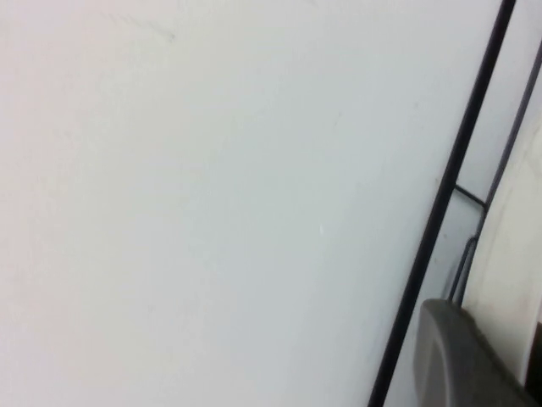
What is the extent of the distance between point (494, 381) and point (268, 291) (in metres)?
0.264

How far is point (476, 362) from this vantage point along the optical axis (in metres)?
0.084

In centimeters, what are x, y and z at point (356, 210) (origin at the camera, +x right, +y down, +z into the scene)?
(6.4, 0.0, 37.4)

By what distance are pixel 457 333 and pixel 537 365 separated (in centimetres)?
1.4

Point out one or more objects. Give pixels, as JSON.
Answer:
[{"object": "rack rail", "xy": [449, 186]}]

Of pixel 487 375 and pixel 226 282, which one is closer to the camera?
pixel 487 375

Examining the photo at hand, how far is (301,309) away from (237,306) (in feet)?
0.163

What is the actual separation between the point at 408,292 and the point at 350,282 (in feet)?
0.188

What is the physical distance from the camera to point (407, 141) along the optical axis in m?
0.392

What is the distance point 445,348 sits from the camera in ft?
0.295

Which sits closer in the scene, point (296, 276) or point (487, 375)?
point (487, 375)

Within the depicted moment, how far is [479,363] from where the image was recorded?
0.084m

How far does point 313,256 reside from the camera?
0.356 m

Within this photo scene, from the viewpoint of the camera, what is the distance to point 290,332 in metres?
0.352

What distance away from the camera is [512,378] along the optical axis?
81mm

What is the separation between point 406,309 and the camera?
0.405 meters

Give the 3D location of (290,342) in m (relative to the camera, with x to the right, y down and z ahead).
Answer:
(0.016, 0.091, 0.353)
